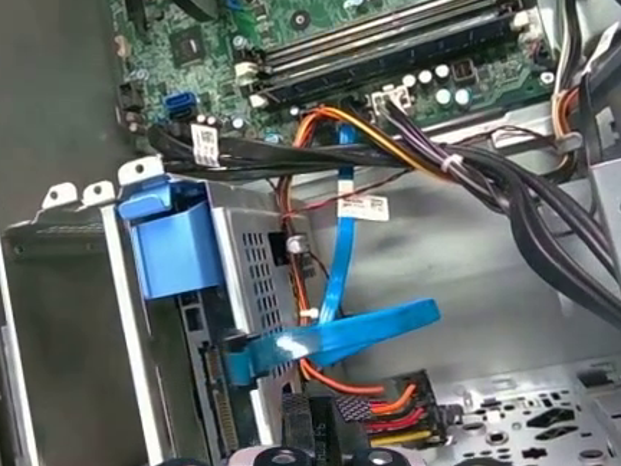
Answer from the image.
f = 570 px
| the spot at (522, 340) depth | 320 millimeters. |
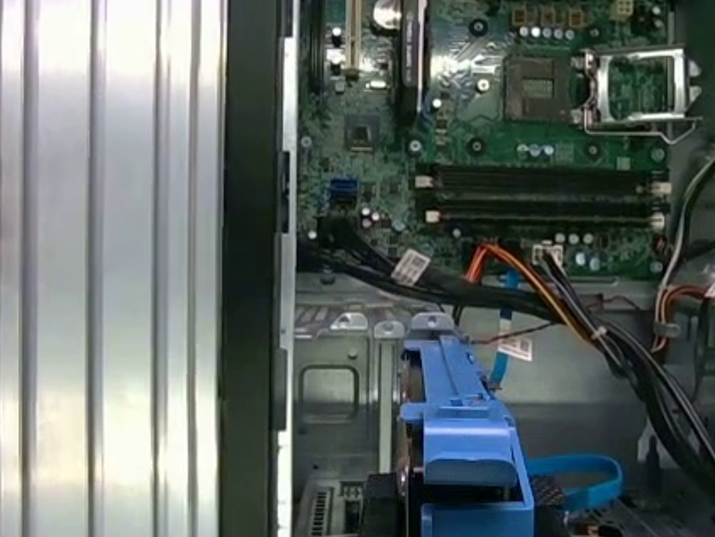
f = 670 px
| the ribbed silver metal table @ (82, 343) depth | 434 millimeters. |
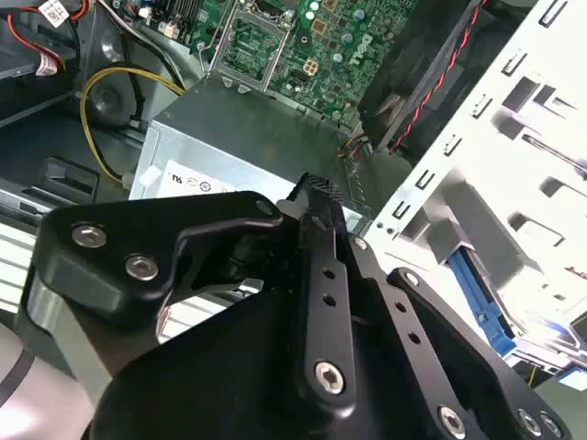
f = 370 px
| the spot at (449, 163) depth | 190 millimeters. |
